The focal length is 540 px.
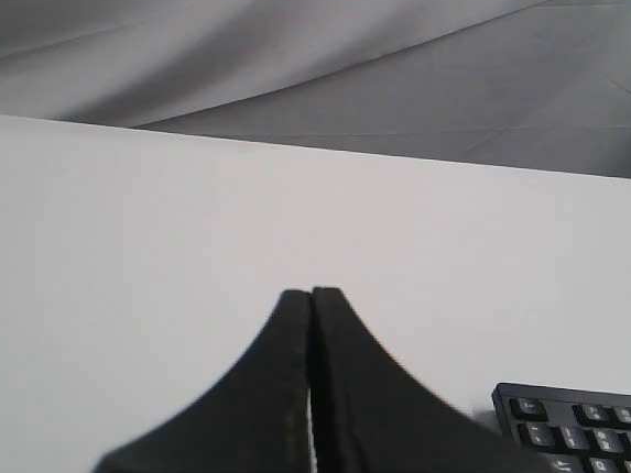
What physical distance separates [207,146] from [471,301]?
1.100ft

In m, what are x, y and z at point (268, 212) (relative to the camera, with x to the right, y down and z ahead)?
(-0.045, -0.023, 0.513)

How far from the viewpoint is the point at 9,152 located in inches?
21.82

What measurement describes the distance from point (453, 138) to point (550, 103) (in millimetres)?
183

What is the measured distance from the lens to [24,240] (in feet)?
1.460

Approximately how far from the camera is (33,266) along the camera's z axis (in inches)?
16.53

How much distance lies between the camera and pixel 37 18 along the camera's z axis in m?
0.896

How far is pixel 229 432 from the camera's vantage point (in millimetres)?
64

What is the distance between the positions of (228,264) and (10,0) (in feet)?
2.400

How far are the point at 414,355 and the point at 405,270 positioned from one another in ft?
0.316

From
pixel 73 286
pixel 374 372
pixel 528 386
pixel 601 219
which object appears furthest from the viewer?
pixel 601 219

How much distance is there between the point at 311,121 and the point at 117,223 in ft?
2.092

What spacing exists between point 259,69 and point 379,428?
98.8 cm

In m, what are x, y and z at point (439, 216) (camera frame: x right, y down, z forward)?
(0.121, -0.020, 0.529)

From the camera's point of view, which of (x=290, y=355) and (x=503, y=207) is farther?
(x=503, y=207)

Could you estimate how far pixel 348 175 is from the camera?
0.581 metres

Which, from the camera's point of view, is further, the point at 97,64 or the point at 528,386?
the point at 97,64

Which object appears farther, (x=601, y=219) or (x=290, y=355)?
(x=601, y=219)

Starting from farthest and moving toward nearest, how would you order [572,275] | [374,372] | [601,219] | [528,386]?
[601,219] > [572,275] > [528,386] > [374,372]

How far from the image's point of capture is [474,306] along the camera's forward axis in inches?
16.79

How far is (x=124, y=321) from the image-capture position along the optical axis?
38.2 centimetres

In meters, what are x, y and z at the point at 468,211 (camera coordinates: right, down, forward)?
(0.151, -0.025, 0.539)

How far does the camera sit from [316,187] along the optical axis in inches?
21.88
